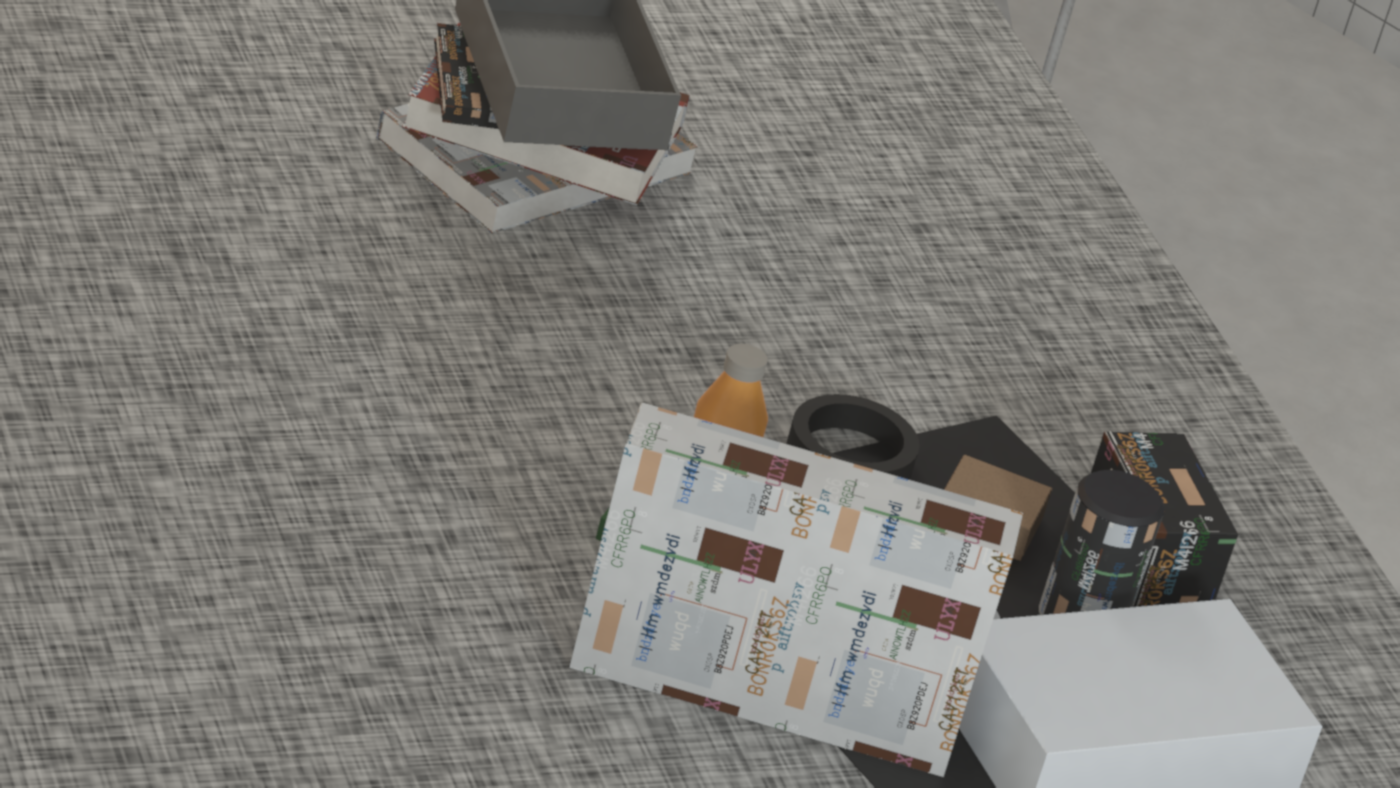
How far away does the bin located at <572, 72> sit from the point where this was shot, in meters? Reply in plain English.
Maybe 3.8m.
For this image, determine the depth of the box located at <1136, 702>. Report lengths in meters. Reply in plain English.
3.2m.
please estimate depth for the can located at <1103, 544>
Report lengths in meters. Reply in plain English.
About 3.3m.
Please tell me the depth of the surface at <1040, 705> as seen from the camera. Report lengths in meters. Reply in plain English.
Estimated at 3.2m.
